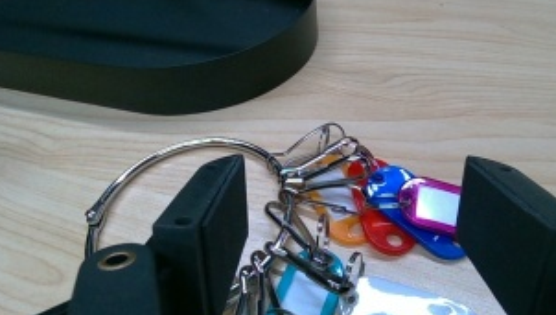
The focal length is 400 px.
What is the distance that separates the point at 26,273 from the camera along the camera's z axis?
0.539 ft

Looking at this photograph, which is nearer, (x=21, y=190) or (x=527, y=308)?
(x=527, y=308)

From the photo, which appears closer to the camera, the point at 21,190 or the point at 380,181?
the point at 380,181

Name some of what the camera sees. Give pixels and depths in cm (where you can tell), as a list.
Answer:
- ring (179, 148)
- tags (391, 218): 14.8 cm

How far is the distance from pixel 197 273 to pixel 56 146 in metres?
0.178

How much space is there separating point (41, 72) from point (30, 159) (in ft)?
0.172

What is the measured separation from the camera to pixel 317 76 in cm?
23.3

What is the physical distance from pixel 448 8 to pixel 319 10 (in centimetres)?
9.1

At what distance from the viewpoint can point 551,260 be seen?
6.2 centimetres

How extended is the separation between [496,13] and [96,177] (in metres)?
0.265

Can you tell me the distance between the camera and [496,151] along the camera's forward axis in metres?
0.176

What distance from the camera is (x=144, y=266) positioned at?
66 mm

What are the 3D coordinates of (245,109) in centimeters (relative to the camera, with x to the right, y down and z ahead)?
(-1.7, -2.5, 21.9)

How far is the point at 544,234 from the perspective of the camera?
6.3cm

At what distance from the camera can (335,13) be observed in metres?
0.284

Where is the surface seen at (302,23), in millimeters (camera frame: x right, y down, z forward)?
(14, -74, 224)

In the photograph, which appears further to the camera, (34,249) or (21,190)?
(21,190)

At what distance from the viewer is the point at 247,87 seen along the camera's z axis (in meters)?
0.219
